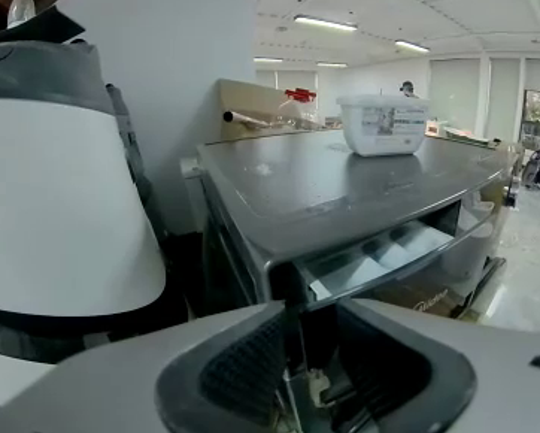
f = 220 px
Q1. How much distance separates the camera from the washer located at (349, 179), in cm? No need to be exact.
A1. Depth: 25 cm.

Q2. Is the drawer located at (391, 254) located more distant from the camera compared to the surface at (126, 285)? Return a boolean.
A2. False

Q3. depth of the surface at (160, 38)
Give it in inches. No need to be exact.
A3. Estimated at 41 in.

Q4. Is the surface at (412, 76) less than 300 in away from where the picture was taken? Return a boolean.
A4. True

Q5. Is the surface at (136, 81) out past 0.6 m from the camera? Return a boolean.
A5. True

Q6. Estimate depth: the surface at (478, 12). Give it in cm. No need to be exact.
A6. I'd estimate 161 cm.

